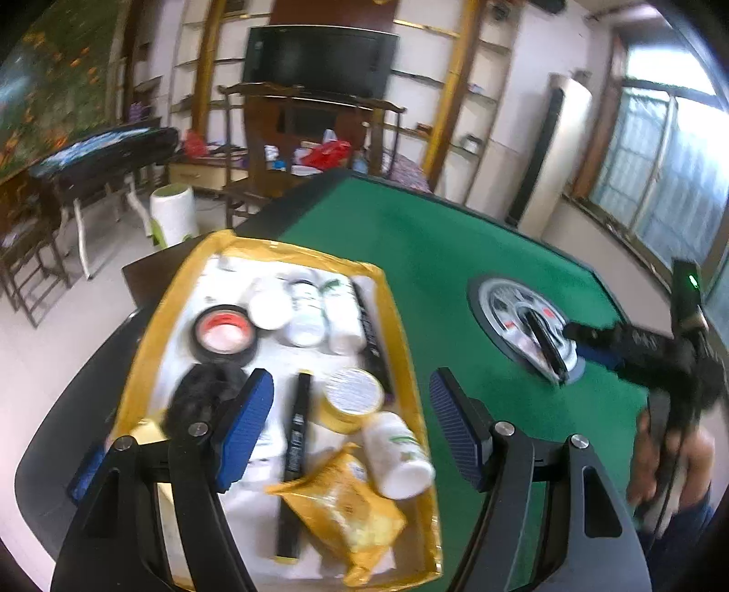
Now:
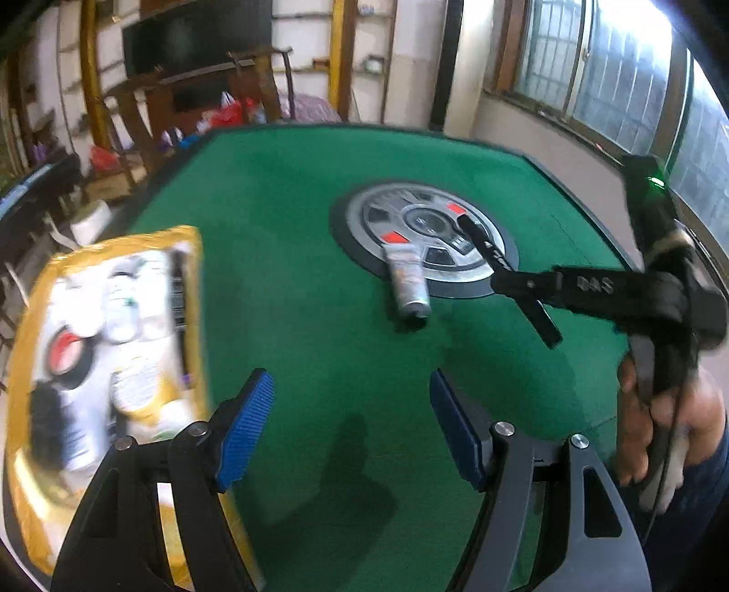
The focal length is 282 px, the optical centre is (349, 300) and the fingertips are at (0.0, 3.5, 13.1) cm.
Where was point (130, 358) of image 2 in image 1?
[318, 364]
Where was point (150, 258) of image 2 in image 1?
[342, 281]
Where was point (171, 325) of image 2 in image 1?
[361, 347]
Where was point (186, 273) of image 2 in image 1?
[371, 307]
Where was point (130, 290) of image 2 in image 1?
[320, 302]
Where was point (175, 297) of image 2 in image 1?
[364, 324]
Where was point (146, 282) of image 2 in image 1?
[342, 302]
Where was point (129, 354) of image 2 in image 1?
[311, 359]
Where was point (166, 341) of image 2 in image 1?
[352, 360]
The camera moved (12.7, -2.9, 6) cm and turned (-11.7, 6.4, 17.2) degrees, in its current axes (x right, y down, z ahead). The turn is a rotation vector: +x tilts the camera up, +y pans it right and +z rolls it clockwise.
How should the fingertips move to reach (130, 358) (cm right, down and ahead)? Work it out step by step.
In image 1: (318, 364)
Lens distortion: too large to triangulate
Depth by eye ~ 15.3 cm
Right of the camera ~ -15.6 cm
Down from the camera ~ 4.1 cm
From the fingertips = (right, down, depth) - fingertips = (-15.6, 4.1, 15.3) - (0.0, 3.5, 13.1) = (-15.6, 0.6, 2.2) cm
Would closing now pinch that exact spot? no
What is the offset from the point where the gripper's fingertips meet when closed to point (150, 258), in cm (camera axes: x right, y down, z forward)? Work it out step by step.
In image 1: (342, 281)
Lens distortion: too large to triangulate
Depth by eye ~ 21.0 cm
Right of the camera ~ -18.3 cm
Down from the camera ~ -3.8 cm
From the fingertips = (right, down, depth) - fingertips = (-18.3, -3.8, 21.0) - (0.0, 3.5, 13.1) = (-18.3, -7.3, 7.9) cm
Would closing now pinch that exact spot? no
